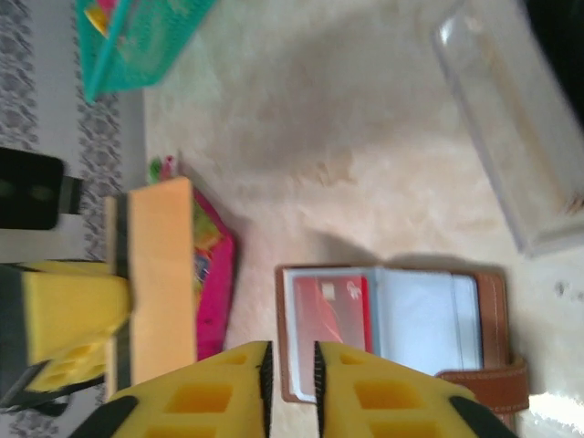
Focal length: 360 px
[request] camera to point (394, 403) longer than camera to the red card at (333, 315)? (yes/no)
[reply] No
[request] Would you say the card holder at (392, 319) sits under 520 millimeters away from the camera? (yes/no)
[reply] Yes
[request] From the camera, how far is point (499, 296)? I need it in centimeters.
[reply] 17.7 centimeters
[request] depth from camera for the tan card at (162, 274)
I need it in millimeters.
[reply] 131 millimeters
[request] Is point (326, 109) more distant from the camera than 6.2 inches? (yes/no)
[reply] Yes
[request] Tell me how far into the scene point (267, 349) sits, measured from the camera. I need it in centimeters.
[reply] 8.5 centimeters
